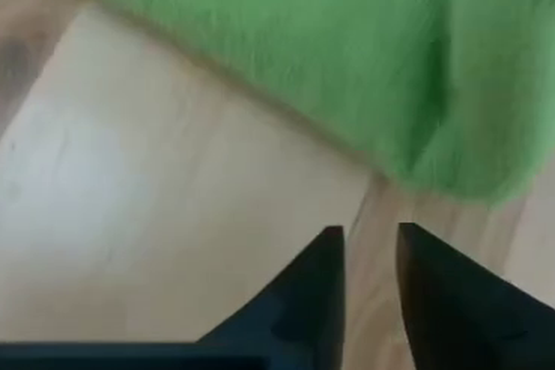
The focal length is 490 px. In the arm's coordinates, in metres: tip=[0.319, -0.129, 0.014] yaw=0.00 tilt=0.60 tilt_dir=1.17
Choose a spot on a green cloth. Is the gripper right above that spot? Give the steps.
Green cloth: pixel (394, 0)
Going straight down, the gripper lands at: (331, 249)
Gap right in the image ≈ 0.016 m
Gap up in the image ≈ 0.073 m
Image right, in the arm's axes = (cos(yaw), sin(yaw)) = (cos(0.00), sin(0.00)) = (1.000, 0.000)
Image up, in the arm's axes = (-sin(yaw), cos(yaw)) = (0.000, 1.000)
Move = gap right · image right + gap up · image up = 0.016 · (1.000, 0.000) + 0.073 · (0.000, 1.000) = (0.016, 0.073) m
Goal = tip + move = (0.319, -0.129) + (0.016, 0.073) = (0.335, -0.056) m
Distance to move = √(0.016² + 0.073²) = 0.075 m
Lined up (within 0.02 m)? 0.075 ≥ 0.02, so no
